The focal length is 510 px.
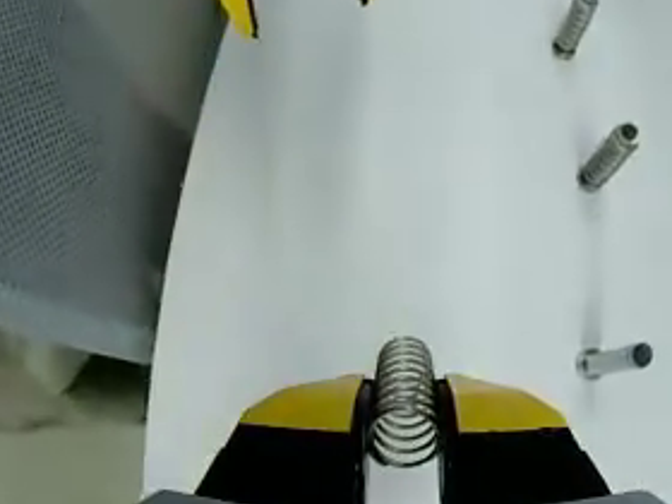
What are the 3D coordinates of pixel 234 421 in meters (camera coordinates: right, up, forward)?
(-0.053, -0.087, 0.247)

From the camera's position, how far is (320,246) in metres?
0.268

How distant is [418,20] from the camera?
0.995ft

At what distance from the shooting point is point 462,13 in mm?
303

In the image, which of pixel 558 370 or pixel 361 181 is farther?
pixel 361 181

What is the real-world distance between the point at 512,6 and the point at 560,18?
1.39 inches

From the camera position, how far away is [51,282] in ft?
0.714

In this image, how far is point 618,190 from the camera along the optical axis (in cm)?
26.2

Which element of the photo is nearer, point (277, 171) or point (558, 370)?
point (558, 370)

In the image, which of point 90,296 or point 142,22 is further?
point 142,22

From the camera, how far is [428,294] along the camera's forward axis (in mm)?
256

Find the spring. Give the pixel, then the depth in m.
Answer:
(404, 428), 0.117 m

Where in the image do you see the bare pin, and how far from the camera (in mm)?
(615, 356), 201 mm

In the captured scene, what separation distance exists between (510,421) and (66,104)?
26.7 cm

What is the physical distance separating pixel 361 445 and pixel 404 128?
219 millimetres

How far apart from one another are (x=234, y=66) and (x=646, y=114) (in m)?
0.269

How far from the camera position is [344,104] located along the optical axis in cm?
29.0

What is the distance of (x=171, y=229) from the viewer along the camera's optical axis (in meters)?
0.304

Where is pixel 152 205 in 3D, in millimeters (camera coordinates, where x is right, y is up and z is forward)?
(-113, 25, 298)
